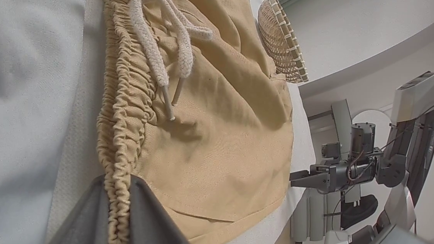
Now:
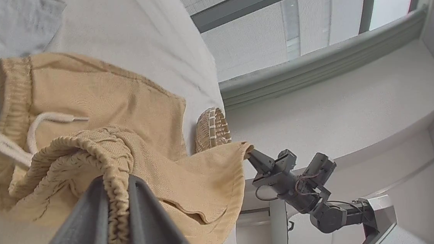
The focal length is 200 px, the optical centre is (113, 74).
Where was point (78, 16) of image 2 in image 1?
out of view
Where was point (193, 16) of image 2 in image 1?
out of view
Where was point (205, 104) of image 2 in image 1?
[254, 2]
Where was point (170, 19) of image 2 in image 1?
out of view
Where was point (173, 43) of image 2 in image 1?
out of view
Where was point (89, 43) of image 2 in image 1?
out of view
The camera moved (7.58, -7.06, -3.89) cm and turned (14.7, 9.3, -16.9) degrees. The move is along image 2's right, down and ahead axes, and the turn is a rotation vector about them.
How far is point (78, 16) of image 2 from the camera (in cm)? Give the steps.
Match in image 1: out of view, so can't triangulate
Depth ≈ 32.8 cm
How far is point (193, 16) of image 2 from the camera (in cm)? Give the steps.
Match in image 1: out of view, so can't triangulate
Depth ≈ 146.9 cm
